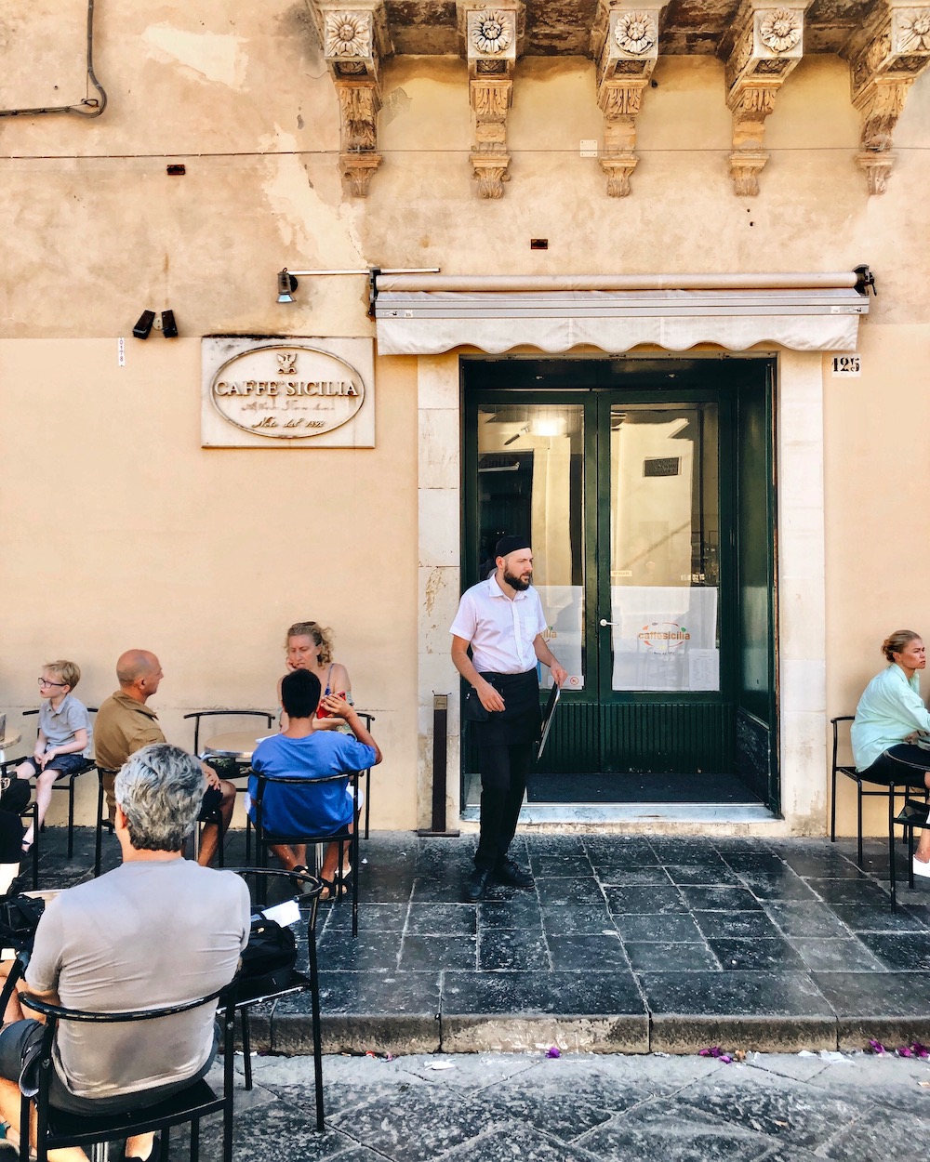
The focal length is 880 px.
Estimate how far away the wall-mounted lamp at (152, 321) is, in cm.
597.7
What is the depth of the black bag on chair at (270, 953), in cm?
292.6
